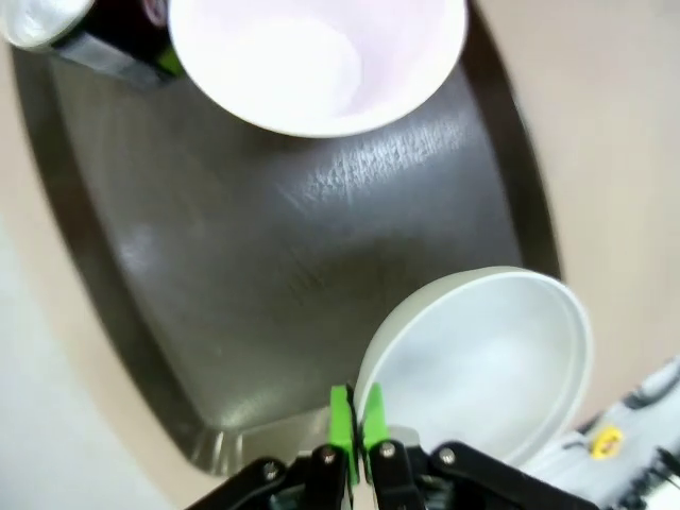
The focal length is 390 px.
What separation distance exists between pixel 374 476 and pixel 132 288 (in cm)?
19.6

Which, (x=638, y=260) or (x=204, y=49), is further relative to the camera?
(x=638, y=260)

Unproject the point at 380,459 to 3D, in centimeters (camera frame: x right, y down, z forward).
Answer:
(1.2, 5.8, 10.2)

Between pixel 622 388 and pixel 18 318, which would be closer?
pixel 18 318

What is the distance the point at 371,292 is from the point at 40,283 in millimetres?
234

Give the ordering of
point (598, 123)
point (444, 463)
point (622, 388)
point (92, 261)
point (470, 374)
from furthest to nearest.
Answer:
point (622, 388) > point (598, 123) > point (92, 261) > point (470, 374) > point (444, 463)

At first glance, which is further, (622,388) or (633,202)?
(622,388)

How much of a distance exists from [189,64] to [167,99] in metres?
0.115

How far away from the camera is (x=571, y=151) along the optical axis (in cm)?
23.5

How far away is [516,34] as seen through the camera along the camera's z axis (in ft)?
0.698

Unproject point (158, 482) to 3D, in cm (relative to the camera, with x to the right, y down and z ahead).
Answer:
(-15.2, 18.7, 26.2)

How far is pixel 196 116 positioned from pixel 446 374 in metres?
0.196

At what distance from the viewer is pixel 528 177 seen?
0.703 ft

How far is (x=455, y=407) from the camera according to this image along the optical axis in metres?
0.175

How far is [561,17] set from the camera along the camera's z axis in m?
0.211

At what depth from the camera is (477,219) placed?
236 millimetres

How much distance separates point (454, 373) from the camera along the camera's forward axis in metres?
0.172

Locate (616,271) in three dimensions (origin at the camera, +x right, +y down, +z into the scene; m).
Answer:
(0.229, 0.009, 0.261)

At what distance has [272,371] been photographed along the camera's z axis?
9.64 inches

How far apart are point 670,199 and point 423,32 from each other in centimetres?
30.1

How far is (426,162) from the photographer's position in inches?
8.83

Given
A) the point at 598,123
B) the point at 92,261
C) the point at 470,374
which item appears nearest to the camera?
the point at 470,374

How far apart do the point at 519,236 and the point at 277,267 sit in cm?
15.9
